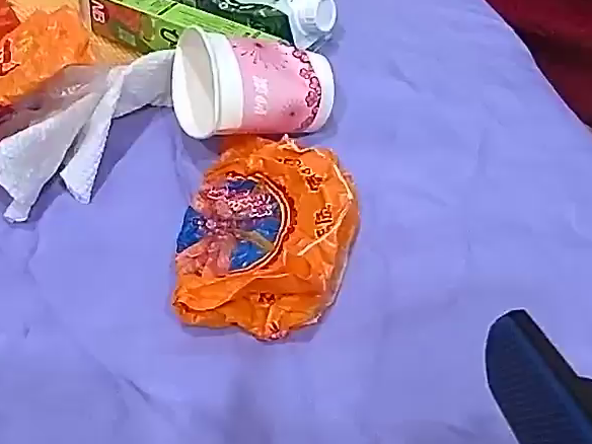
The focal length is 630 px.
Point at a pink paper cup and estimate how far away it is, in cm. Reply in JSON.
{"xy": [255, 85], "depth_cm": 35.0}
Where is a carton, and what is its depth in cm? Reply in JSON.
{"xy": [276, 7], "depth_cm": 45.6}
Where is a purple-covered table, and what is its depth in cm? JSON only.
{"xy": [124, 443], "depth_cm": 25.2}
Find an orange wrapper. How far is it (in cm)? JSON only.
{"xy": [266, 235], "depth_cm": 31.9}
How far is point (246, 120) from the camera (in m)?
0.348
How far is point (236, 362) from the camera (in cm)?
28.0
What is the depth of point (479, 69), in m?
0.441
